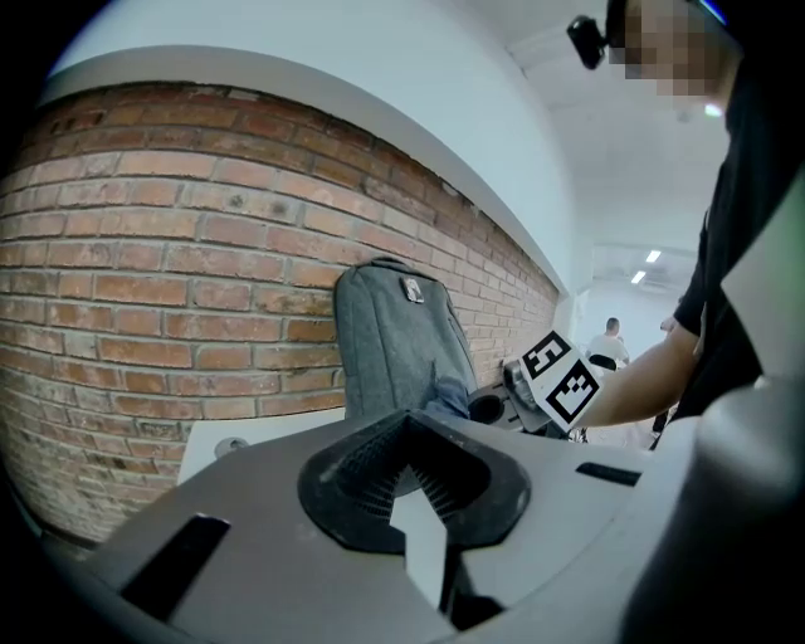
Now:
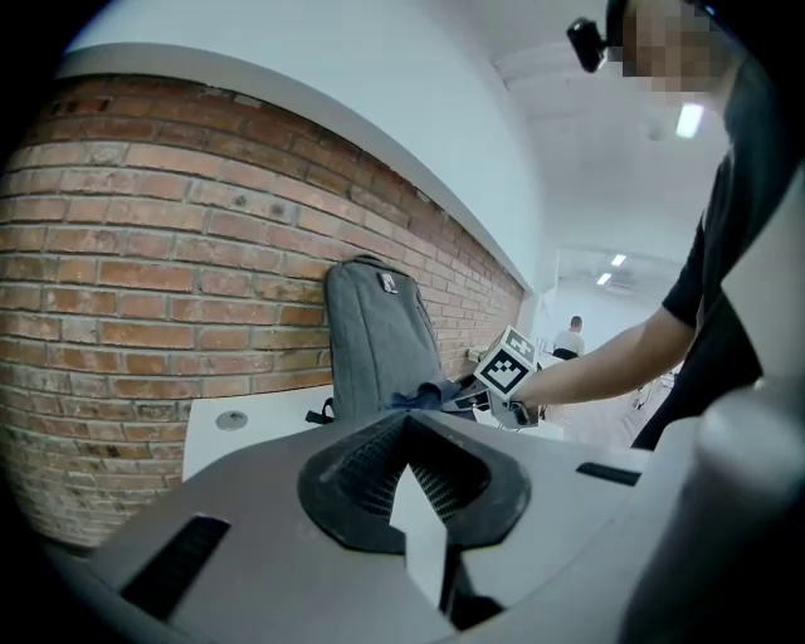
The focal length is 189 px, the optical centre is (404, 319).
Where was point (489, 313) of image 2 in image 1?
[525, 319]
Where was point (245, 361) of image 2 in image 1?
[249, 382]
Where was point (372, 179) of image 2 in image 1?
[390, 170]
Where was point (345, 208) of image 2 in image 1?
[359, 203]
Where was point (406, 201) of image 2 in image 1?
[431, 195]
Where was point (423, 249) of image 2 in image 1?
[452, 249]
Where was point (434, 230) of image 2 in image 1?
[464, 227]
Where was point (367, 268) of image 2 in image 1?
[387, 273]
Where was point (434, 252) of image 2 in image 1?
[465, 252]
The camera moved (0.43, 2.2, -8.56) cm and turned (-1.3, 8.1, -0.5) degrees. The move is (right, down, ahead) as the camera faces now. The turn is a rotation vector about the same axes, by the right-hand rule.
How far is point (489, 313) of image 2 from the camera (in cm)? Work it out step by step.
In image 1: (525, 319)
Lens distortion: too large to triangulate
Depth by eye ≈ 133.3 cm
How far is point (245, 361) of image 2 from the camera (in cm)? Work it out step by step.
In image 1: (249, 382)
Lens distortion: too large to triangulate
Depth by eye ≈ 35.2 cm
